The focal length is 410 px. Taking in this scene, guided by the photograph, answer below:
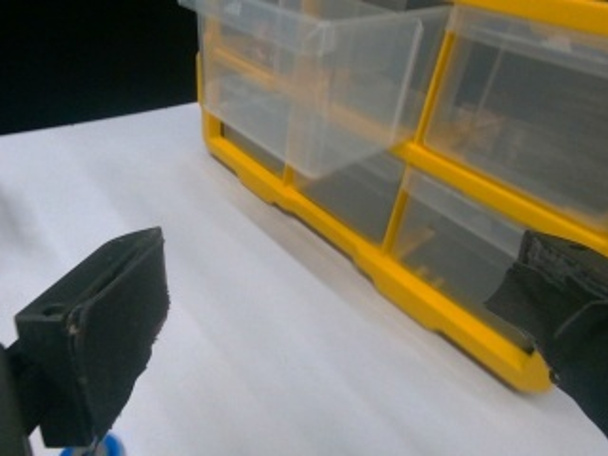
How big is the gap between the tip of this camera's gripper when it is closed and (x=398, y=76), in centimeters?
15.0

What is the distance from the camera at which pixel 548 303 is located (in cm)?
8.5

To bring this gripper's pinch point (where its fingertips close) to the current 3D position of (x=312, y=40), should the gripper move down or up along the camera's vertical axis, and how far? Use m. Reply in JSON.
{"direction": "up", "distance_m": 0.086}

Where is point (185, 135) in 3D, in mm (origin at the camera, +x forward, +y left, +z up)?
(507, 147, 114)

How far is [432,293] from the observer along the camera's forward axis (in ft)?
0.975

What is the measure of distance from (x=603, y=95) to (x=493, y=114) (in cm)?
5.1

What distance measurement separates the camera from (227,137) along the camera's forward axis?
45.6 cm

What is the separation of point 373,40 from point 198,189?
266 millimetres

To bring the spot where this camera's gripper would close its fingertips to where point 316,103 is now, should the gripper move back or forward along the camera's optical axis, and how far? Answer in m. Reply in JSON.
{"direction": "forward", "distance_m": 0.087}

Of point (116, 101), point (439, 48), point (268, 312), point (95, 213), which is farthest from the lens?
point (116, 101)

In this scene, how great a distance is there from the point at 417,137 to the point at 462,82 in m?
0.044

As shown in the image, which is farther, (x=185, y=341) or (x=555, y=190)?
(x=185, y=341)

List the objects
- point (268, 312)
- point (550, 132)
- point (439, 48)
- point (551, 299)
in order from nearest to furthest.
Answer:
point (551, 299) < point (550, 132) < point (439, 48) < point (268, 312)

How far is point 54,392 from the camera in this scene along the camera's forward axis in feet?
0.197

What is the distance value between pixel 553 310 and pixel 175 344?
234mm

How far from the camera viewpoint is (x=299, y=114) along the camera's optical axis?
211 millimetres

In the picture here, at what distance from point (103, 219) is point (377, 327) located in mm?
250

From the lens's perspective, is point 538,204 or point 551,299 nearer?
point 551,299

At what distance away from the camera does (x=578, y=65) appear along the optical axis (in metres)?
0.185

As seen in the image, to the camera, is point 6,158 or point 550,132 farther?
point 6,158

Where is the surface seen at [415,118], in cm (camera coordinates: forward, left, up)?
(26.1, -7.0, 6.9)

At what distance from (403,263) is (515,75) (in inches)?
5.91

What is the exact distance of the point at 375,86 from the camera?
216mm

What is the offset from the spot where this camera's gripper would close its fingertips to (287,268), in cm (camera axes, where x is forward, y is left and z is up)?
(22.5, 2.0, -2.7)

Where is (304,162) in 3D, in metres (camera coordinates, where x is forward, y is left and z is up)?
(0.224, 0.000, 0.035)

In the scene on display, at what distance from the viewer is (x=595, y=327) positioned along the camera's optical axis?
0.235 feet

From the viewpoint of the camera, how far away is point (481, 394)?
10.39 inches
